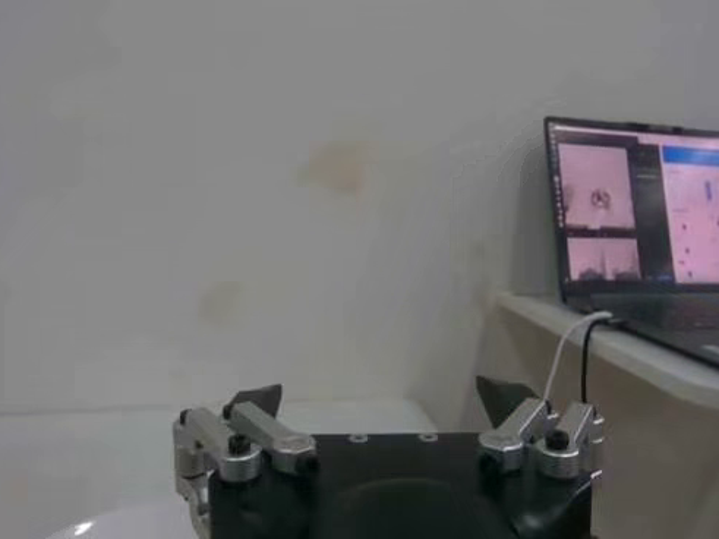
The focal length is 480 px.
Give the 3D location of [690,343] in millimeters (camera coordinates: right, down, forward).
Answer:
(307, 68, 441)

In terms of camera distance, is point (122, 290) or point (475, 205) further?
point (475, 205)

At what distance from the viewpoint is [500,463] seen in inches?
5.89

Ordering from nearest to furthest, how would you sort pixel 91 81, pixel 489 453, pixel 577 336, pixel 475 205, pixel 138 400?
pixel 489 453 < pixel 577 336 < pixel 91 81 < pixel 138 400 < pixel 475 205

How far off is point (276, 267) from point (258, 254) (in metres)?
0.029

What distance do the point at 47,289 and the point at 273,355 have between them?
0.289m

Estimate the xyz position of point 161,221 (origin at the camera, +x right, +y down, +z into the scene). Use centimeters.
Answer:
(-24.8, -5.9, 60.3)

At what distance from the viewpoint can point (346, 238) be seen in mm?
656

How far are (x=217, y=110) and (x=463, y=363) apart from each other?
0.489m

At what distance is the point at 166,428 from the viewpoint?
22.74 inches

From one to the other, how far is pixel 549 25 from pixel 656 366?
50.1 centimetres

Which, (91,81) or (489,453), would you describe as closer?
(489,453)

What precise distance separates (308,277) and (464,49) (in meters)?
0.375

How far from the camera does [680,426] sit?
64.9 cm

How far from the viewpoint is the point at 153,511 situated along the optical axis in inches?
15.80

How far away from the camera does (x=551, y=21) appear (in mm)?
677

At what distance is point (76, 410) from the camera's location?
23.99 inches

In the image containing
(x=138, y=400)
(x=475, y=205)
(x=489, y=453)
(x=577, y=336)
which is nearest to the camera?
(x=489, y=453)

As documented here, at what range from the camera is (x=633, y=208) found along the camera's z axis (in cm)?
66.7

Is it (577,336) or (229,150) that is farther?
(229,150)

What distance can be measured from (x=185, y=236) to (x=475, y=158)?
1.330 ft

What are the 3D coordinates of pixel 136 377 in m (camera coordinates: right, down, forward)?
(-0.290, 0.140, 0.623)

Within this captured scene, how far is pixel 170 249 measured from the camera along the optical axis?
610mm
